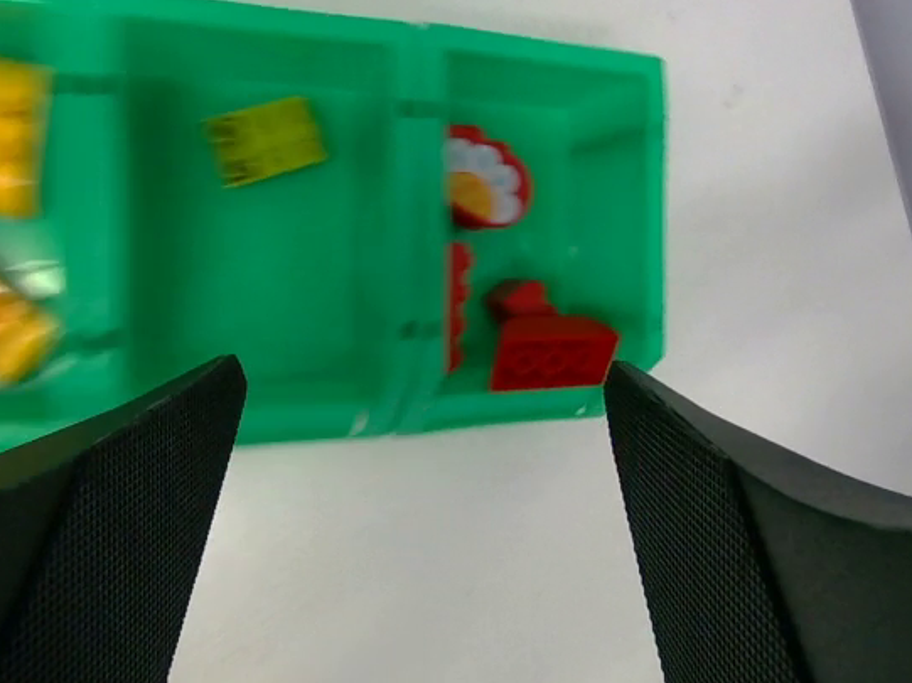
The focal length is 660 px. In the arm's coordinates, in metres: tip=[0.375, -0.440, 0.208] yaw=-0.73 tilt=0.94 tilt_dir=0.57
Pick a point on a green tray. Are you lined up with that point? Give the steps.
Green tray: pixel (305, 274)
Spot straight below the gripper: (304, 328)
Error right in the image ~ 0.000 m
Error up in the image ~ 0.027 m
Image right, in the arm's axes = (cos(yaw), sin(yaw)) = (cos(-0.73), sin(-0.73)) = (0.745, -0.667)
Image up, in the arm's axes = (-sin(yaw), cos(yaw)) = (0.667, 0.745)
Move = error right * image right + error up * image up = 0.000 * (0.745, -0.667) + 0.027 * (0.667, 0.745) = (0.018, 0.020) m
New position = tip + move = (0.375, -0.440) + (0.018, 0.020) = (0.393, -0.420) m
Length of the move = sqrt(0.018**2 + 0.020**2) = 0.027 m
Lined up (within 0.02 m)? 0.027 >= 0.02, so no
